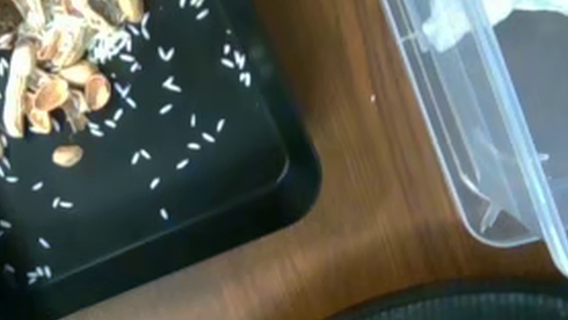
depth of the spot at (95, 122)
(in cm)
33.6 cm.
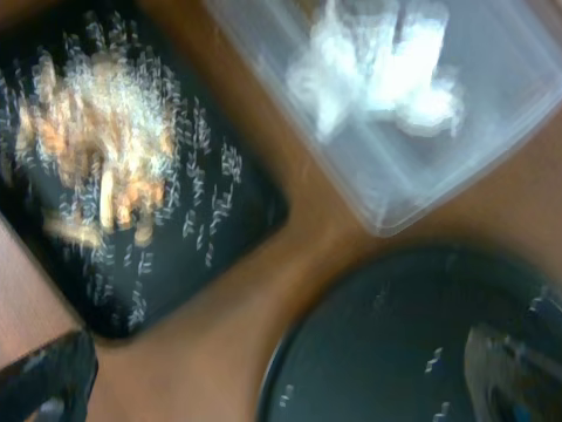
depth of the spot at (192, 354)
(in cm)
31.6 cm.
